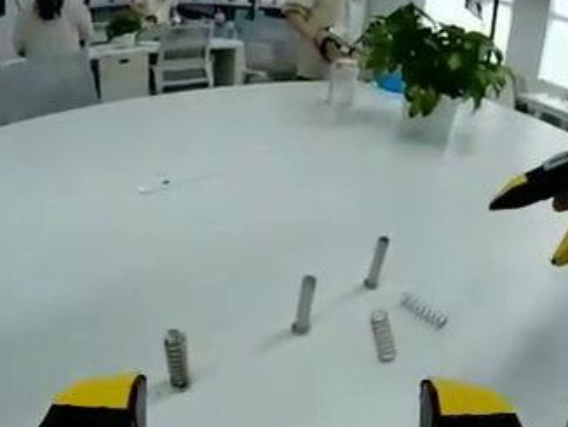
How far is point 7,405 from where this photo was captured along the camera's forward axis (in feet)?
0.66

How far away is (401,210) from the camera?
53.3 centimetres

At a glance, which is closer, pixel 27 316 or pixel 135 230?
pixel 27 316

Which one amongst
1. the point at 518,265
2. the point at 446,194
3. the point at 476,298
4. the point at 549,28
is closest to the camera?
the point at 476,298

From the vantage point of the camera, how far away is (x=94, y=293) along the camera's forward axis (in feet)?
1.08

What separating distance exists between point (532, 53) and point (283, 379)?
598.4 centimetres

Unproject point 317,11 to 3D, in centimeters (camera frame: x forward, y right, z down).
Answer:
(149.5, 15.1, -92.1)

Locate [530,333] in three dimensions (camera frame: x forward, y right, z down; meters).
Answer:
(0.314, 0.262, 0.129)

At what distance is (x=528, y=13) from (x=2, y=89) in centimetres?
626.1

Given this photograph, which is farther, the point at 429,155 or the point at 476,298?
the point at 429,155

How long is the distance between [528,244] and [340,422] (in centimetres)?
42.0

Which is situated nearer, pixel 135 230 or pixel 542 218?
pixel 135 230

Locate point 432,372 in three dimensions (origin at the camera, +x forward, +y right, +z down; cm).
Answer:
(27.9, 12.8, 13.7)

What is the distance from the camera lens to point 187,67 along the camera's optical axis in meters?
2.89

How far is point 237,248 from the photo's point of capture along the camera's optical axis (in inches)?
16.44

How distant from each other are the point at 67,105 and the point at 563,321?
1440mm

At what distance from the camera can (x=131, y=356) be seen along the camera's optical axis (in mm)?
271

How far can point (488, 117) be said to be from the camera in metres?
1.29

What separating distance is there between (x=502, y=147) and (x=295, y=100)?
2.131ft

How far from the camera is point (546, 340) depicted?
0.996ft

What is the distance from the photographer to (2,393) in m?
0.21

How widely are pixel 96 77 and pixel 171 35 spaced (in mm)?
706

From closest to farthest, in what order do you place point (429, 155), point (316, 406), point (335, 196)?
1. point (316, 406)
2. point (335, 196)
3. point (429, 155)
